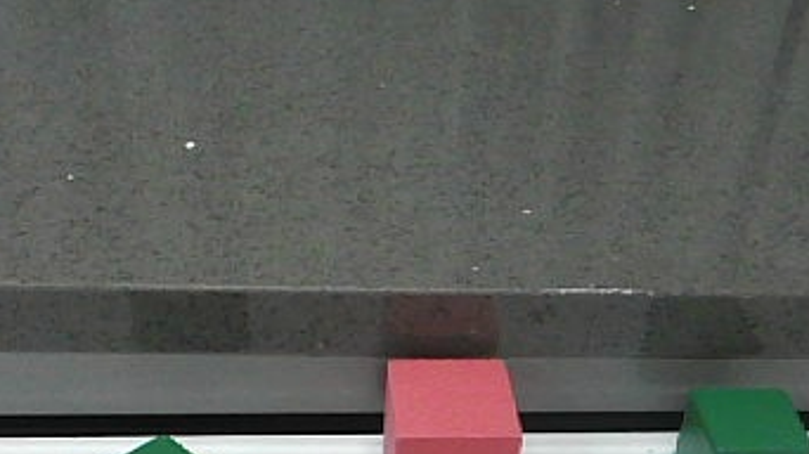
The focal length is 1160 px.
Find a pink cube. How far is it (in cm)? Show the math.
Position in the image: (452, 410)
Endpoints: (384, 443), (521, 443)
Apparent span = 521 - 384 = 137 px
True span: about 6.5 cm
Depth = focal length * true span / apparent span = 1160 * 6.5 / 137 = 55.0 cm
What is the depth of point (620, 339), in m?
0.596
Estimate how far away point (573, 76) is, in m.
0.783
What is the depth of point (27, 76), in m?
0.743
